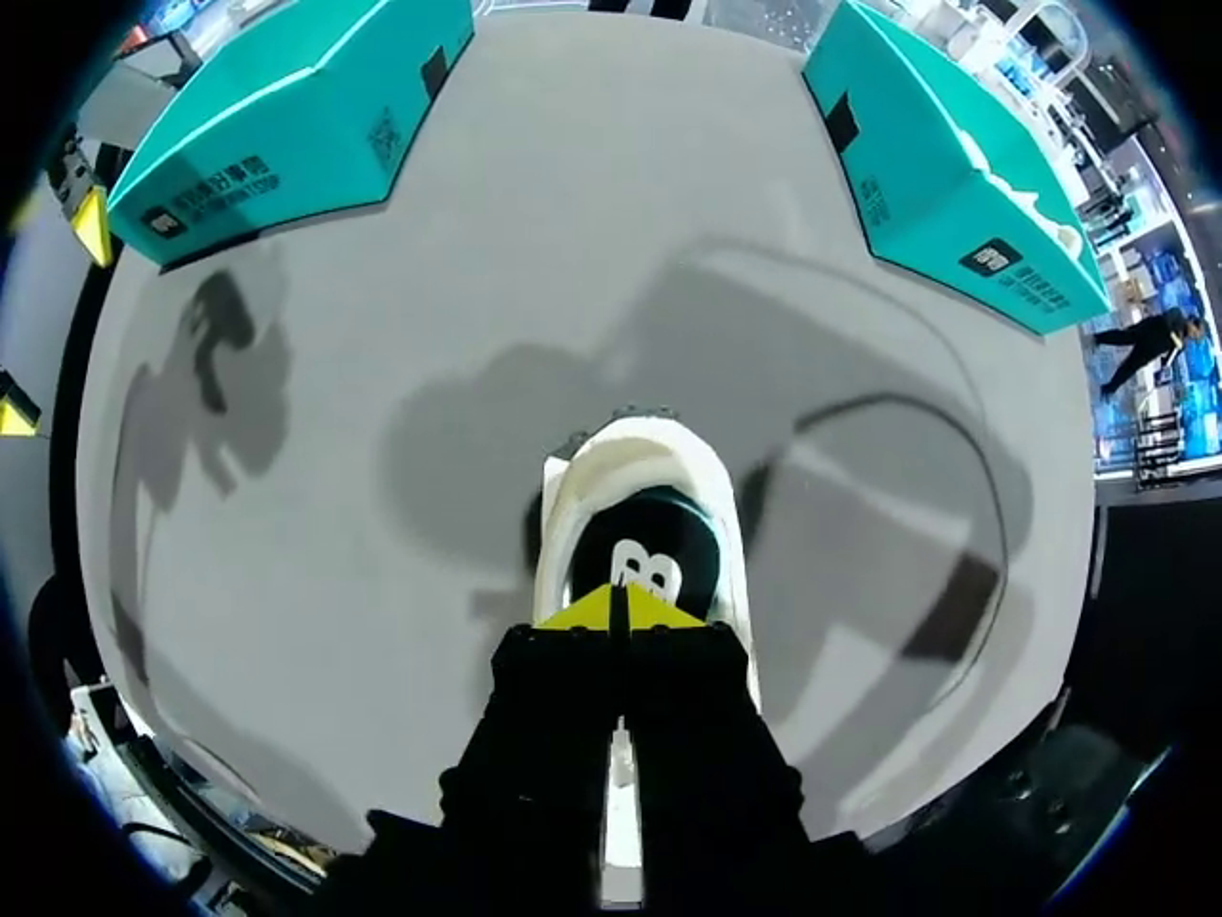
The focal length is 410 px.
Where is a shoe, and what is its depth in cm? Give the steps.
Pixel: (638, 507)
Edge pixels: (541, 547), (743, 560)
Size in the image = √((743 - 541)² + (560 - 547)²) = 202 px
True size ≈ 7.6 cm
Depth = focal length · true size / size in the image = 410 · 7.6 / 202 = 15.4 cm
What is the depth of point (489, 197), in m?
0.245
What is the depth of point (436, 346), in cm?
23.0
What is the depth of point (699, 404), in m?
0.243
